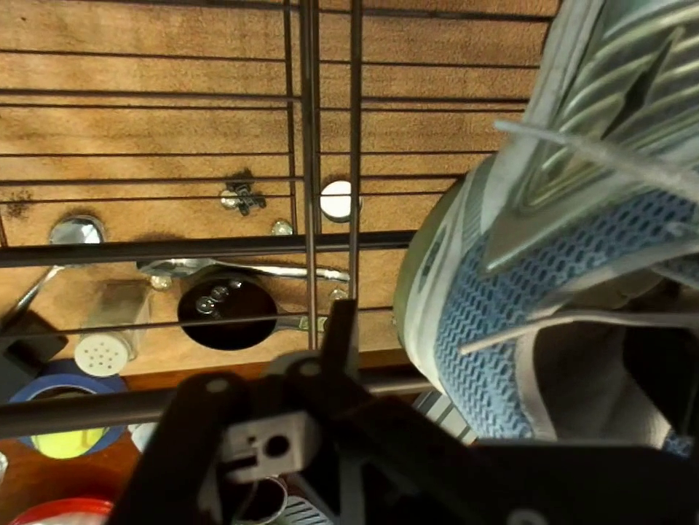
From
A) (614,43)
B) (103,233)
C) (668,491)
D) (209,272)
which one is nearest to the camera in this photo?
(668,491)

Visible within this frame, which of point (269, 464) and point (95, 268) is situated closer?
point (269, 464)

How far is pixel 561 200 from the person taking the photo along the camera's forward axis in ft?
0.500

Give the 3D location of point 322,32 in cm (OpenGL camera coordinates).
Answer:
(-2.2, 19.8, -46.4)

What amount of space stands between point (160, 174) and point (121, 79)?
84mm

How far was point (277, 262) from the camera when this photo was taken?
548 mm

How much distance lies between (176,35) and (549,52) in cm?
36.0

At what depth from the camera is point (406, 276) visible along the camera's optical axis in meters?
0.214

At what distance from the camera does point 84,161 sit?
485 mm

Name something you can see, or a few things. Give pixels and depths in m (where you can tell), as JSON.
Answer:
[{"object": "small black pan", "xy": [226, 310]}, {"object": "shaker", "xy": [103, 354], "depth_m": 0.451}]

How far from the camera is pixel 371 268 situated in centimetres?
56.8

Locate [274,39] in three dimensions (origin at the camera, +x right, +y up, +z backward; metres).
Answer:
(-0.063, 0.190, -0.464)

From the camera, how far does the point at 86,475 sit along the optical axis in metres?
0.621

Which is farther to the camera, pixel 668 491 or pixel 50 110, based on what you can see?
pixel 50 110

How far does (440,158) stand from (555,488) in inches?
18.51

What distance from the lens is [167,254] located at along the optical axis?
15.12 inches

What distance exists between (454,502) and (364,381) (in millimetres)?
173

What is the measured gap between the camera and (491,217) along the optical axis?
0.600ft
